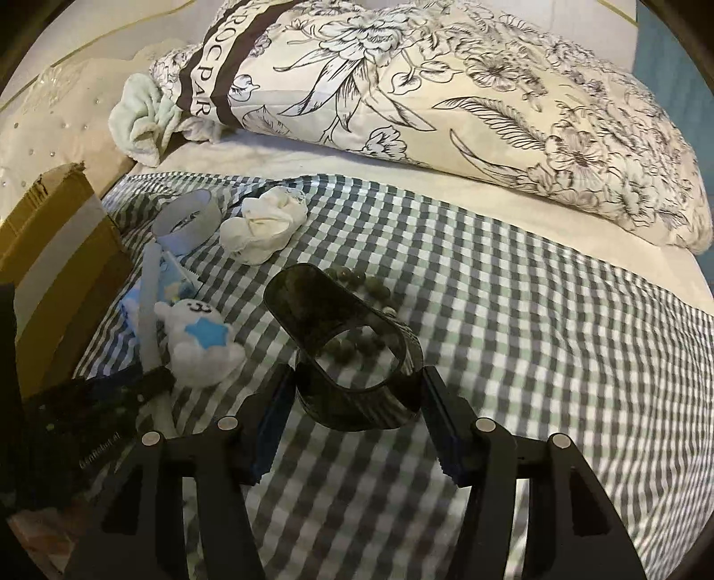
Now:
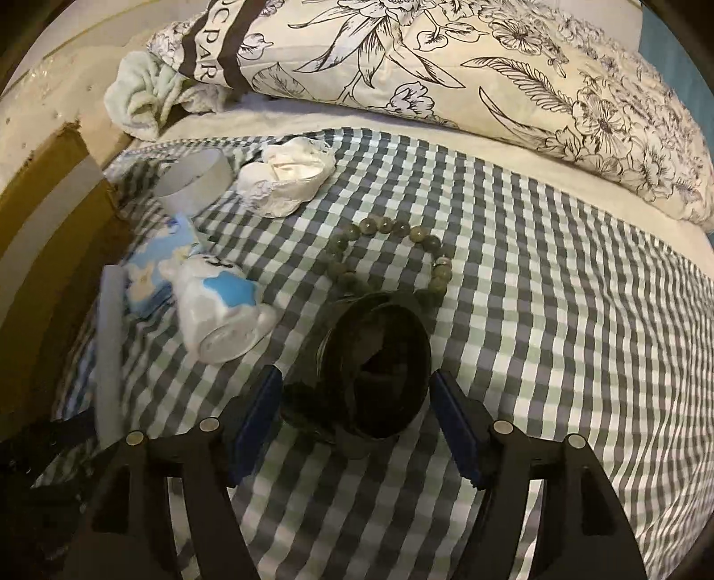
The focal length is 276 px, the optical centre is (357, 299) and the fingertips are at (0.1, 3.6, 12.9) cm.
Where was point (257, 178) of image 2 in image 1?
[234, 233]
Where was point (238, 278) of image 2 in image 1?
[214, 323]
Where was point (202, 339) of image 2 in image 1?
[185, 371]
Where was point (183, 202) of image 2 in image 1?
[175, 242]
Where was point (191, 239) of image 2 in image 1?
[181, 278]
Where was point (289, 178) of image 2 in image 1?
[262, 233]
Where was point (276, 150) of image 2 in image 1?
[252, 205]
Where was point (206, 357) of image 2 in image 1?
[190, 383]
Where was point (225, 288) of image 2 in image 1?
[201, 333]
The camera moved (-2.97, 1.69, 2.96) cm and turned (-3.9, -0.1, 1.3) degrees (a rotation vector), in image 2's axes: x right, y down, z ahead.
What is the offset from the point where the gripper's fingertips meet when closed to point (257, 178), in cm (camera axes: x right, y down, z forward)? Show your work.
In image 1: (234, 233)
Lens distortion: too large to triangulate
Estimated depth ≈ 15.9 cm
Right of the camera ≈ -6.5 cm
Down from the camera ≈ -7.9 cm
From the fingertips = (right, down, depth) - fingertips = (-6.5, -7.9, 15.9) - (0.1, 3.6, 12.9) = (-6.6, -11.5, 3.0) cm
Would the fingertips close on that exact spot? no
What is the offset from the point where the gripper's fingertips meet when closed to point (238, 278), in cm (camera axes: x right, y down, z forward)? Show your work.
In image 1: (214, 323)
Lens distortion: too large to triangulate
Estimated depth ≈ 12.9 cm
Right of the camera ≈ -5.9 cm
Down from the camera ≈ -1.1 cm
From the fingertips = (right, down, depth) - fingertips = (-5.9, -1.1, 12.9) - (0.1, 3.6, 12.9) = (-6.0, -4.7, 0.0) cm
Would the fingertips close on that exact spot? no
